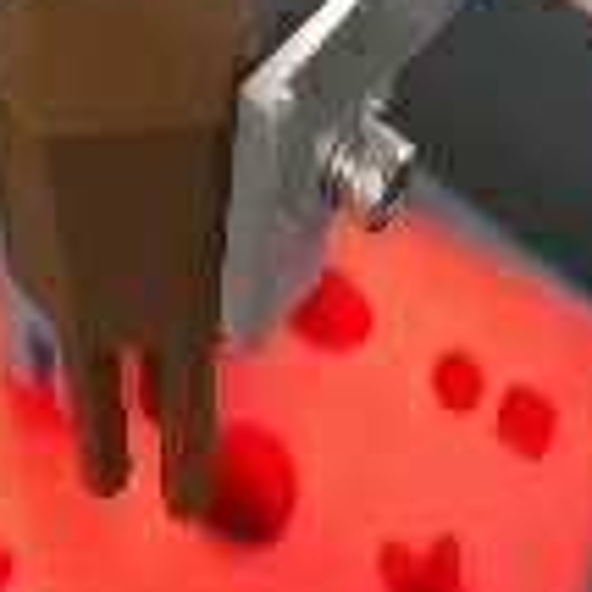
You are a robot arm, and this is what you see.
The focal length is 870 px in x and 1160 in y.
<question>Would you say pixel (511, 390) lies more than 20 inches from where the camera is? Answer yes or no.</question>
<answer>No.</answer>
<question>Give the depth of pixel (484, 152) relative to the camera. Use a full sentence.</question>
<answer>Along the camera's viewing axis, pixel (484, 152) is 417 millimetres out.</answer>
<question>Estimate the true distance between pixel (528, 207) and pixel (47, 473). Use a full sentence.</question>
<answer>Taking depth into account, pixel (528, 207) and pixel (47, 473) are 241 millimetres apart.</answer>
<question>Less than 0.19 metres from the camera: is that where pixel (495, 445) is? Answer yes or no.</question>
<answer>No.</answer>
